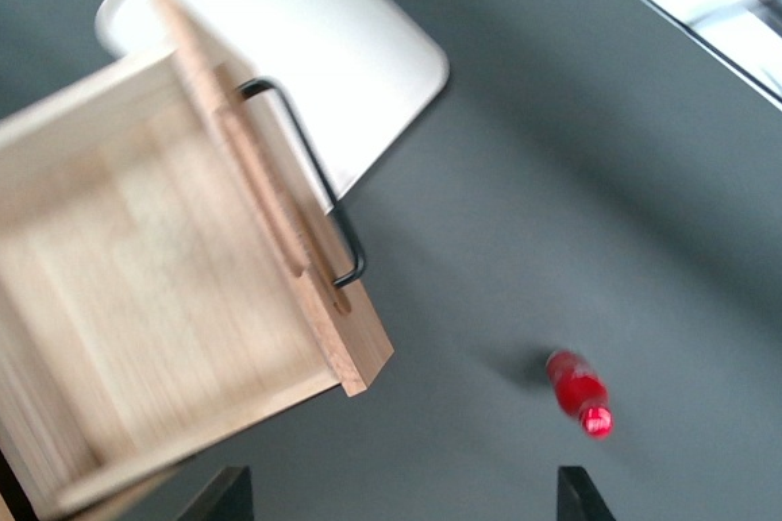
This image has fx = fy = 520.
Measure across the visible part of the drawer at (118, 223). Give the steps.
Real size ~ 28.8 cm
Opposite edges: (61, 92), (215, 441)
Size in pixels = sqrt((215 - 61)**2 + (441 - 92)**2) = 381 px
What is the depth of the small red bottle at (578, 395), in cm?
55.2
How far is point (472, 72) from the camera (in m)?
0.619
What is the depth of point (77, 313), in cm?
47.1
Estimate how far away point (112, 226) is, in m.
0.462
